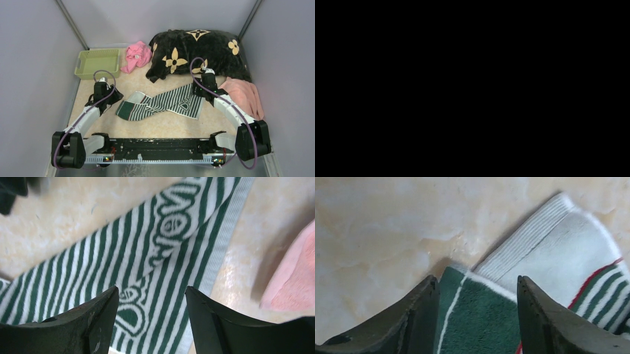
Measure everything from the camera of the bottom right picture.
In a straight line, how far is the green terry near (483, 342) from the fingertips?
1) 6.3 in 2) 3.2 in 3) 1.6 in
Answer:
2
